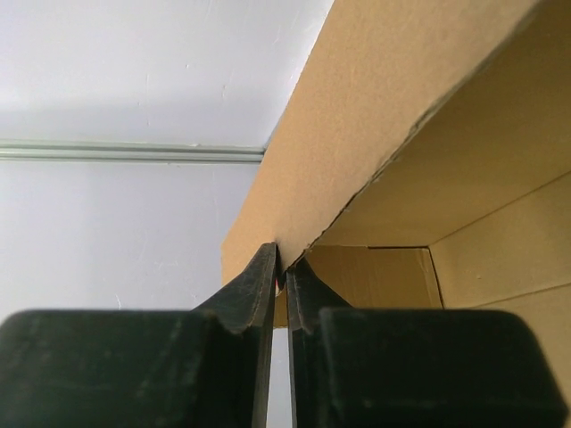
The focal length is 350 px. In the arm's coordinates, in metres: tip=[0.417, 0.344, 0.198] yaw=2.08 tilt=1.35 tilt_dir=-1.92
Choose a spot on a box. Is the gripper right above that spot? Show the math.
Box: pixel (415, 169)
Going straight down, the gripper lands at: (563, 241)
Gap right in the image ≈ -0.012 m
Gap up in the image ≈ 0.040 m
Image right, in the arm's axes = (cos(yaw), sin(yaw)) = (cos(2.08), sin(2.08)) = (-0.487, 0.873)
Image up, in the arm's axes = (-sin(yaw), cos(yaw)) = (-0.873, -0.487)
Move = gap right * image right + gap up * image up = -0.012 * (-0.487, 0.873) + 0.040 * (-0.873, -0.487) = (-0.029, -0.030) m
Target = tip + move = (0.417, 0.344) + (-0.029, -0.030) = (0.388, 0.314) m
Length of the move = sqrt((-0.029)^2 + (-0.030)^2) = 0.042 m
Lined up (within 0.02 m)? 0.042 >= 0.02, so no
